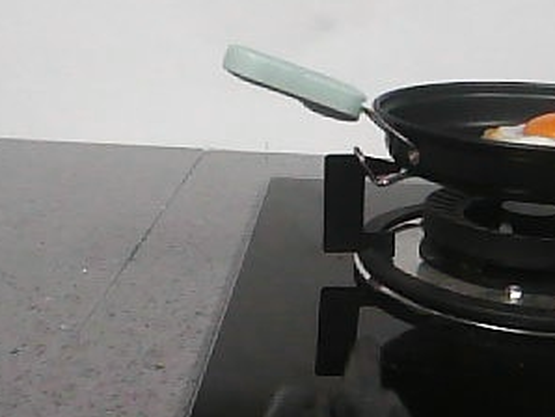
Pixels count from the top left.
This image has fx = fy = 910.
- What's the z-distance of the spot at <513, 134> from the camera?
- Close to 456 mm.
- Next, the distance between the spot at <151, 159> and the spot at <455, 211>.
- Looks like 323 mm.
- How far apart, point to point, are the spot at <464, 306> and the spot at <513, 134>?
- Close to 107 mm.
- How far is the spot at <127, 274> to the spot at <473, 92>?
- About 217 mm apart.
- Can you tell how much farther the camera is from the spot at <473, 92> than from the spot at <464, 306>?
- I'd say 119 mm.
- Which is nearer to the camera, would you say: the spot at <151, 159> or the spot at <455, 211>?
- Closer: the spot at <455, 211>
